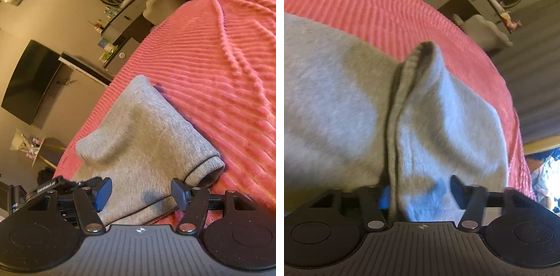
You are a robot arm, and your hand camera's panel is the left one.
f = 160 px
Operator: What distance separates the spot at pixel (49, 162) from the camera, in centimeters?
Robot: 177
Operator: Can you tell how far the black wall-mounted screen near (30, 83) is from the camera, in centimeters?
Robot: 158
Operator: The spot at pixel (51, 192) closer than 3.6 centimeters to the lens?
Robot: Nope
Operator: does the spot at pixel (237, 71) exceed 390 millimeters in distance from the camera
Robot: Nope
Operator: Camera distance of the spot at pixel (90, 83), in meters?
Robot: 1.87
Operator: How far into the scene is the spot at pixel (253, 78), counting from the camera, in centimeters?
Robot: 14
